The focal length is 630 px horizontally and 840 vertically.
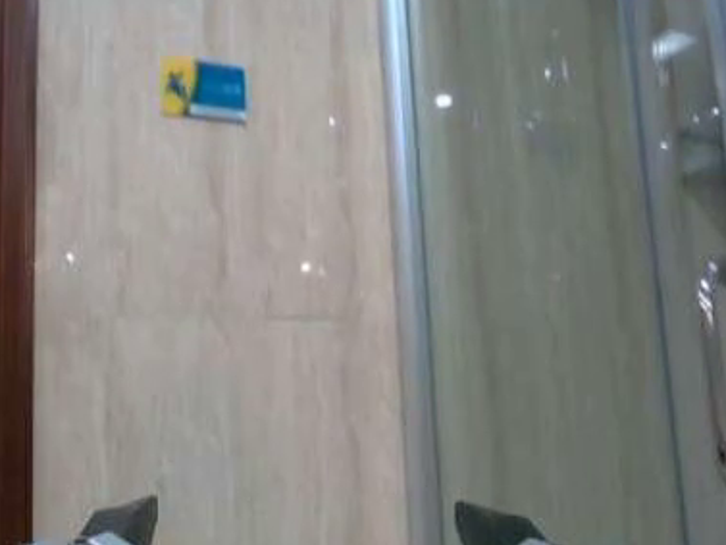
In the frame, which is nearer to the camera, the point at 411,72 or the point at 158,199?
the point at 158,199

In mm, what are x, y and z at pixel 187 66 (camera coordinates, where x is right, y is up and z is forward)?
(-247, 218, 869)

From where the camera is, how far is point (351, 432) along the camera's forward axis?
0.897 metres

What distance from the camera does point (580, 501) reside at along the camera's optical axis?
0.775 metres

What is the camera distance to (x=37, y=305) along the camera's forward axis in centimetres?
73.9

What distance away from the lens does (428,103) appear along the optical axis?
1009 mm

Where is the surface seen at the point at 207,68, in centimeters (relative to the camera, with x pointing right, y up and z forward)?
(-22.2, 21.8, 88.1)

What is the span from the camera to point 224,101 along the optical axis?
2.905ft

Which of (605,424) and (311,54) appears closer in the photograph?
(605,424)

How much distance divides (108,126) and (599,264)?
24.80 inches

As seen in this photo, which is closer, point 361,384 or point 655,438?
point 655,438

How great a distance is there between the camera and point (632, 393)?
71.7 centimetres

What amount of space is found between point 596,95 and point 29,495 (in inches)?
29.57

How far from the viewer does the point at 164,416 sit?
0.791 metres

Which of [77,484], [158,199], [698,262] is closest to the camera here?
[698,262]

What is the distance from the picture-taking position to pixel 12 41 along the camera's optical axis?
2.477ft

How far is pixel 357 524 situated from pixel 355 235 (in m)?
0.315

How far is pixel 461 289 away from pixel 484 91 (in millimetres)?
221

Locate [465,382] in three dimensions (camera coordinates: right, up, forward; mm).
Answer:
(147, -121, 935)

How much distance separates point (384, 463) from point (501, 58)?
0.466 metres

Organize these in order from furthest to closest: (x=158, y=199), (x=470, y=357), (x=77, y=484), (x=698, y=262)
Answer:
(x=470, y=357) → (x=158, y=199) → (x=77, y=484) → (x=698, y=262)

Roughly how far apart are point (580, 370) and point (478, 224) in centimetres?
23.3

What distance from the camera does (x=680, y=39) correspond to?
67.9 centimetres
